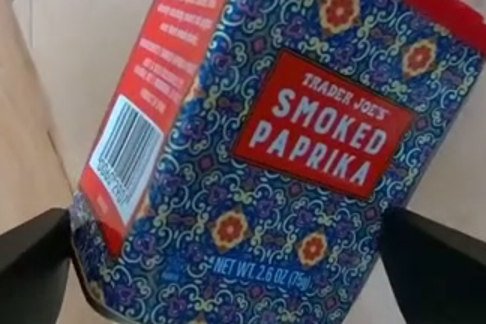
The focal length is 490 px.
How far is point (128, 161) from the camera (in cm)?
9.4
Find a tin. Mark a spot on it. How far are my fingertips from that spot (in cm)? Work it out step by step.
Where the fingertips would meet: at (230, 227), depth ≈ 11.0 cm
Tin: at (287, 123), depth ≈ 8.8 cm
Ahead = object depth - fingertip depth = 8.8 - 11.0 = -2.2 cm
Right of the fingertips ≈ 0.8 cm
Down from the fingertips ≈ -2.3 cm
Total distance = sqrt(ahead^2 + right^2 + down^2) = sqrt((-2.2)^2 + 0.8^2 + (-2.3)^2) = 3.3 cm
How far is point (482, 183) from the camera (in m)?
0.149
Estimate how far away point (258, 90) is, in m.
0.084
